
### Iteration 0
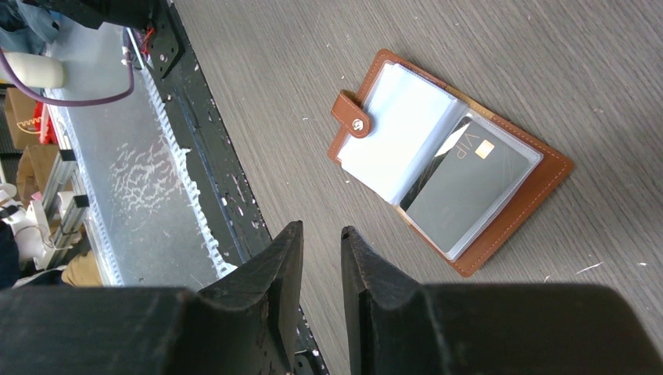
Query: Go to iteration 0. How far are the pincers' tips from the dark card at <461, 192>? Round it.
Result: 13 centimeters.

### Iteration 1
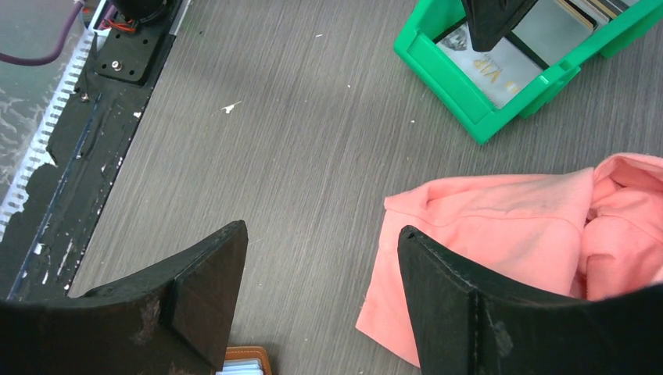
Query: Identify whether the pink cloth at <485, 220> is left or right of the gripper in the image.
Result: Right.

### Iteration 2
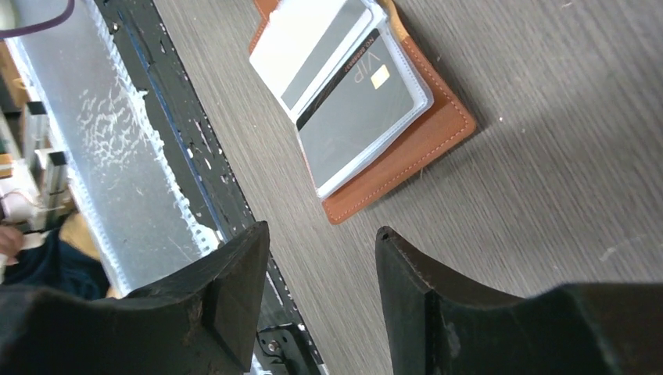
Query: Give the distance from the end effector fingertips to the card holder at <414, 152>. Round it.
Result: 7 centimeters.

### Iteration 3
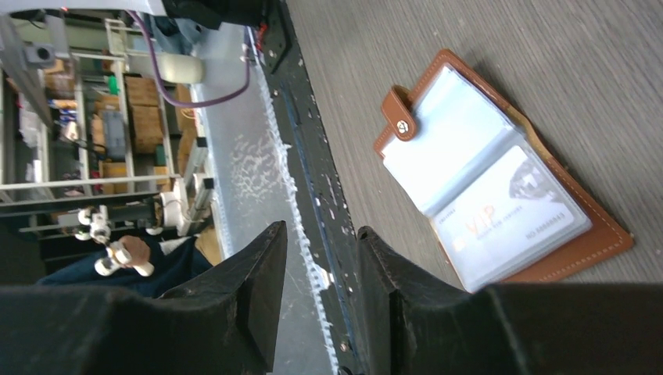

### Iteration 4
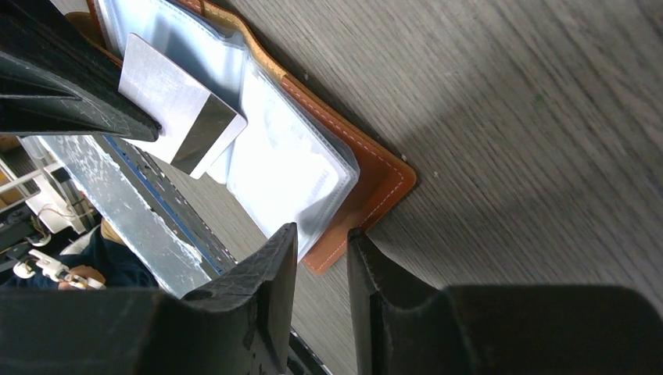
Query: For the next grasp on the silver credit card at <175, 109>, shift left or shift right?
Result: Left.
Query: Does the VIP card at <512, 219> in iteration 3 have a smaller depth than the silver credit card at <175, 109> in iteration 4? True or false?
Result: False.
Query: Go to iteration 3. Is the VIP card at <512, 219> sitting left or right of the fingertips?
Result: Right.
